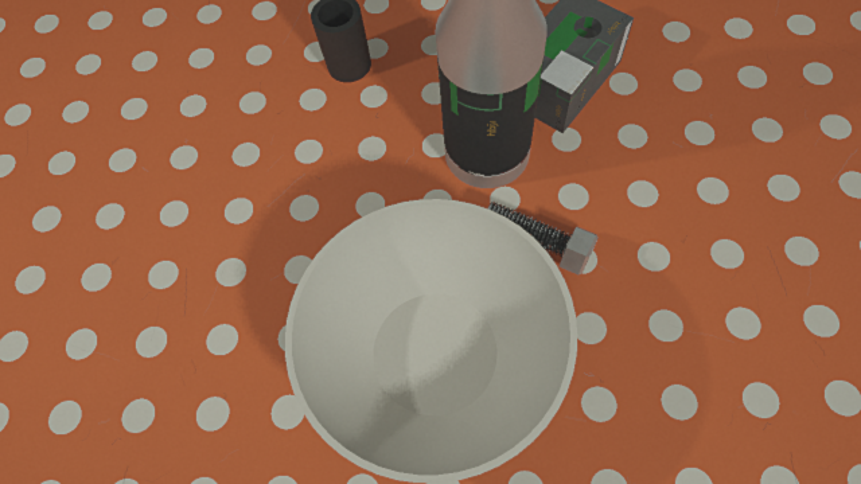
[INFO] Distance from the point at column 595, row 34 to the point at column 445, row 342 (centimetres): 22.3
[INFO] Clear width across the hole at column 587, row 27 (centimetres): 1.8
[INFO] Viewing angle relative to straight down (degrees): 25
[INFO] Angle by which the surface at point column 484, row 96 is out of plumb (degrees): 0
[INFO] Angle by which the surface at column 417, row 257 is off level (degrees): 51
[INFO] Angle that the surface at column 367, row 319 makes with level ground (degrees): 48
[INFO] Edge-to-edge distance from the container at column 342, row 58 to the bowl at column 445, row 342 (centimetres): 13.4
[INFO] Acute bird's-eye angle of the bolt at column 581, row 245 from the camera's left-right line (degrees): 28
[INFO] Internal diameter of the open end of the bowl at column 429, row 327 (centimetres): 13.9
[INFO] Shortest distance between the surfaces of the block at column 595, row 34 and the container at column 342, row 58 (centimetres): 9.9
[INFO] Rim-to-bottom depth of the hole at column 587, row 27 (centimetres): 1.0
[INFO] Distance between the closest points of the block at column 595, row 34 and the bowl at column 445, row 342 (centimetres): 9.9
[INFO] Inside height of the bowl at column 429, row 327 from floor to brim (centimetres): 4.8
